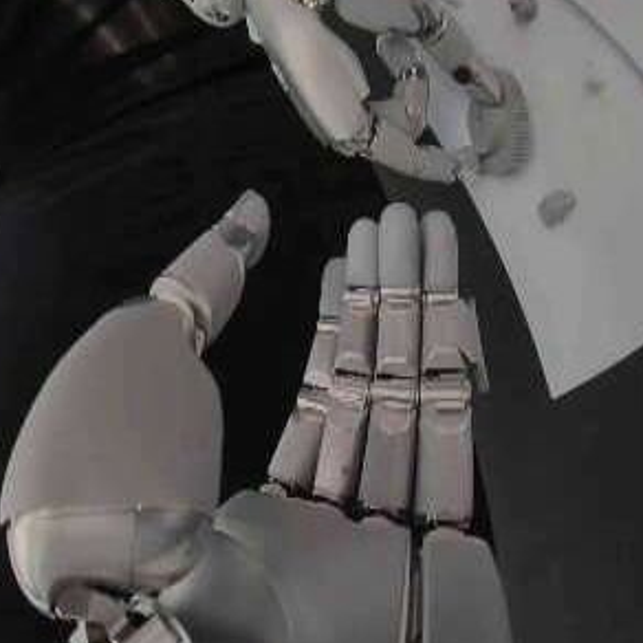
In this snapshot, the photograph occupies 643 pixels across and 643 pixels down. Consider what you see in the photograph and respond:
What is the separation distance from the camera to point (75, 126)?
1159 millimetres

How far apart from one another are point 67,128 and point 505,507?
2064 millimetres

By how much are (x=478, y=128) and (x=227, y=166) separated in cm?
99.7

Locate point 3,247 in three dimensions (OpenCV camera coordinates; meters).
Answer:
(-1.325, -0.264, 0.788)

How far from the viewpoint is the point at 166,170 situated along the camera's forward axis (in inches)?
39.63

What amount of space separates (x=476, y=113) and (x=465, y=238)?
121 mm

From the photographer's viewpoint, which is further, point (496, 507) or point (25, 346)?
point (25, 346)

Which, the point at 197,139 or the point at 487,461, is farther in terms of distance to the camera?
the point at 197,139

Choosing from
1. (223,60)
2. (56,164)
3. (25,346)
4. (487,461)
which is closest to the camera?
(487,461)

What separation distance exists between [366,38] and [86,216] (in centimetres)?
106.5

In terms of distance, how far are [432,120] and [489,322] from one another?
182 millimetres

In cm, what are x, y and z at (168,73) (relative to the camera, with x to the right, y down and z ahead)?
(-76.6, -108.6, 127.3)

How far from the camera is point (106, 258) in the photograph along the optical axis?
0.80 meters

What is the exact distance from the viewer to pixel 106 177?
3.237 ft

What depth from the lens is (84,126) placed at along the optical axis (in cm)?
117.5

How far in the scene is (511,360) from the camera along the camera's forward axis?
27.6 centimetres

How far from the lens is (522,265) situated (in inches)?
8.88

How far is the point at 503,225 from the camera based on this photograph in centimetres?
23.8

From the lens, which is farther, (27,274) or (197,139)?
(197,139)

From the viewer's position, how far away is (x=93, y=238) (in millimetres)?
833

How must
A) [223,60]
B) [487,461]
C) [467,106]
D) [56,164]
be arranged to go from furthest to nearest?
[223,60], [56,164], [487,461], [467,106]

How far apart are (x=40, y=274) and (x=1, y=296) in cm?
21.4

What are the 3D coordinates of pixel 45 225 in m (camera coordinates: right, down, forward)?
(-1.091, -0.323, 0.851)
